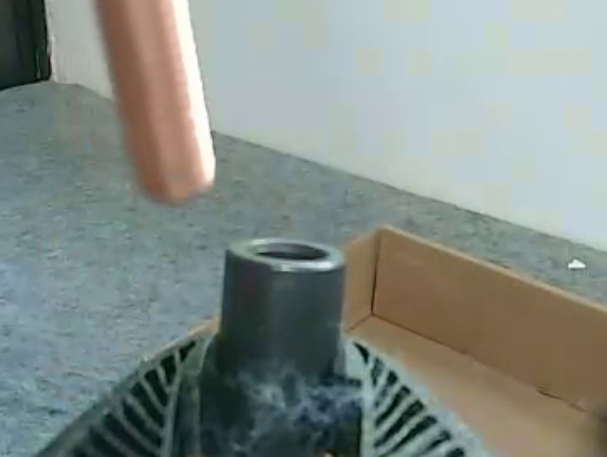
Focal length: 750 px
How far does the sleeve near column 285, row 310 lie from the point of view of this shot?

10.4 centimeters.

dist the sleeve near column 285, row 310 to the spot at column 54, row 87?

67.4 centimeters.

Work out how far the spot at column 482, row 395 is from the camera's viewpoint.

32.8 centimeters.

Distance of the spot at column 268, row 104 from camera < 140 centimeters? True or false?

True.

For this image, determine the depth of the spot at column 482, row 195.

49.9 centimeters.

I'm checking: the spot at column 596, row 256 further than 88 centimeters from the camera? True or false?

False.

